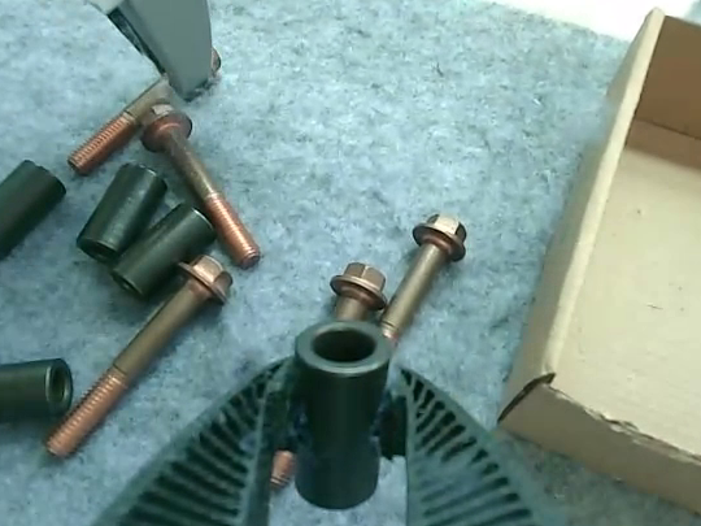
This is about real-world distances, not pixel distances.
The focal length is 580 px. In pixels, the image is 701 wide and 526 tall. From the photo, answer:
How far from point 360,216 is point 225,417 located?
13.3 centimetres

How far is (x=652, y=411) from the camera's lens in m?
0.187

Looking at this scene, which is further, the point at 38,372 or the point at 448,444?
the point at 38,372

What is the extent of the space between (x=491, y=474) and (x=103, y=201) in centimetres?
17.1

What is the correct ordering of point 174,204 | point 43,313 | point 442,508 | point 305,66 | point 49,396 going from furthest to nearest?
point 305,66 → point 174,204 → point 43,313 → point 49,396 → point 442,508

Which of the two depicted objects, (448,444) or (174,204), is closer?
(448,444)

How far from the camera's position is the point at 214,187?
0.728 ft

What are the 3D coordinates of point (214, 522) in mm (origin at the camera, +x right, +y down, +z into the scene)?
(-19, 36, 83)

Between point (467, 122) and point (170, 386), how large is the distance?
0.519 feet

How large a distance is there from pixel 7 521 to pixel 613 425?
17.0cm

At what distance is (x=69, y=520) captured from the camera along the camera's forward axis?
173mm

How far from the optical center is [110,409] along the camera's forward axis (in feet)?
0.620

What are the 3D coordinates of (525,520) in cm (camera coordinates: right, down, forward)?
(2.5, 3.6, 8.2)

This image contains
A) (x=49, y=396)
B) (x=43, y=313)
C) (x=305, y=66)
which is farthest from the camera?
(x=305, y=66)

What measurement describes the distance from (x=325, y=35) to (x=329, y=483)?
0.715ft

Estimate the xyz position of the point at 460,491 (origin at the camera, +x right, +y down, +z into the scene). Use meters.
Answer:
(0.017, 0.035, 0.089)

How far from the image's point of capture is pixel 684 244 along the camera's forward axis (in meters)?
0.218

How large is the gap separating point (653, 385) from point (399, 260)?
0.096 m

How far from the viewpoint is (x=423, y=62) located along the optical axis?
267 mm

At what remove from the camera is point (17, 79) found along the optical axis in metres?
0.258

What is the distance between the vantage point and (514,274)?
214mm

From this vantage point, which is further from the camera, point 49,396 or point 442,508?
point 49,396

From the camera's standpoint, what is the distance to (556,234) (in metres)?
0.210
